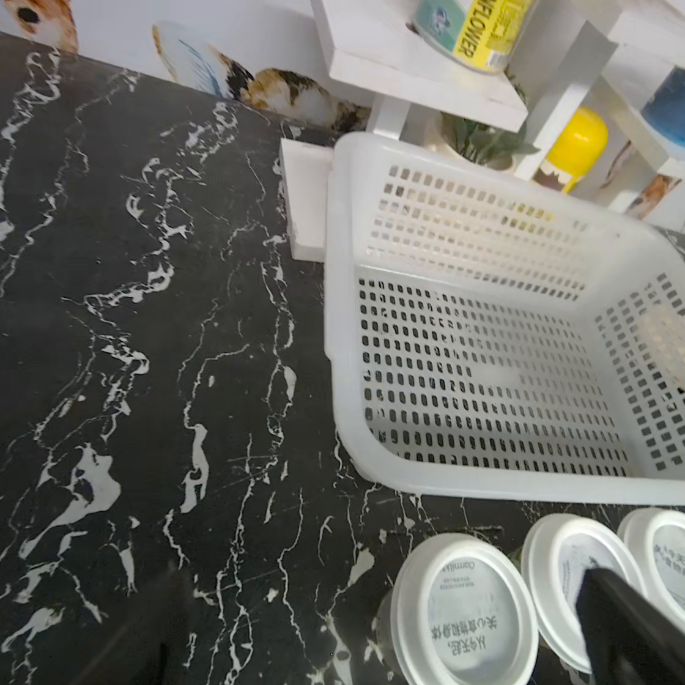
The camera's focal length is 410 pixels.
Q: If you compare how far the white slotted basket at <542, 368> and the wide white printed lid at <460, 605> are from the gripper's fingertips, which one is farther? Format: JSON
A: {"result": "white slotted basket"}
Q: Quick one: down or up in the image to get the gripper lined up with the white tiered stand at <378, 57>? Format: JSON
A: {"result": "up"}
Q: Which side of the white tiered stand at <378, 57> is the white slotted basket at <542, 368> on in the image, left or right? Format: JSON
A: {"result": "right"}
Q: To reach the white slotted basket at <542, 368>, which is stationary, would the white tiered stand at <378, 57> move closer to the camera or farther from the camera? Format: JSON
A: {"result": "farther"}
